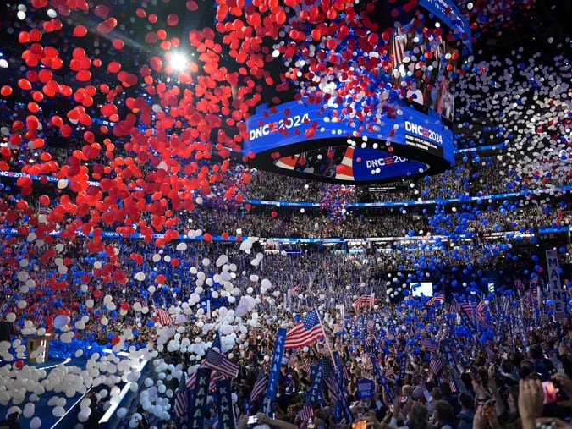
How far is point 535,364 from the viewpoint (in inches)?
247

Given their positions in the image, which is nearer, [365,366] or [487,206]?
[365,366]

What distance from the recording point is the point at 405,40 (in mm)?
8284

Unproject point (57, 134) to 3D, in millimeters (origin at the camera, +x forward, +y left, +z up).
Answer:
(25577, 11801, 4143)

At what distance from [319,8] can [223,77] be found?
6.37 ft

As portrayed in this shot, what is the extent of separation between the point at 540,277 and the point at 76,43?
26816 mm

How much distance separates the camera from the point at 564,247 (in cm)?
3051

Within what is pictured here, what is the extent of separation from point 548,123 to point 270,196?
2198 cm

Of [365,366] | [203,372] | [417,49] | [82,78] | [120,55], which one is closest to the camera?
[203,372]

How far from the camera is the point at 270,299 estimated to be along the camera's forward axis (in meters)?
20.3

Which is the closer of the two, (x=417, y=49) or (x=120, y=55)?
(x=417, y=49)

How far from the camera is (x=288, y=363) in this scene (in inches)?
401

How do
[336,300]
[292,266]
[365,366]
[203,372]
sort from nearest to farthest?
1. [203,372]
2. [365,366]
3. [336,300]
4. [292,266]

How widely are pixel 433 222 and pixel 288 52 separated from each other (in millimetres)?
20755

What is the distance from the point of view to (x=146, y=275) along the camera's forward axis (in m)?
20.9

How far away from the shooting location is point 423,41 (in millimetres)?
8550

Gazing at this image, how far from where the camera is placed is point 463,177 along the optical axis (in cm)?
3438

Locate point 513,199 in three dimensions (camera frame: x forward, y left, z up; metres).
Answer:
(34.86, -15.66, 1.05)

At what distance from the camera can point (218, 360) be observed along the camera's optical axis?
6441 mm

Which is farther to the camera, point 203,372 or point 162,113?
point 162,113

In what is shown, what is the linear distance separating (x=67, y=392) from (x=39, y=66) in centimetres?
1496

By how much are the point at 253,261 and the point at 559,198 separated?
29.8m

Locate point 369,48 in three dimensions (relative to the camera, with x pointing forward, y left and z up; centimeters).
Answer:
(791, -131, 261)
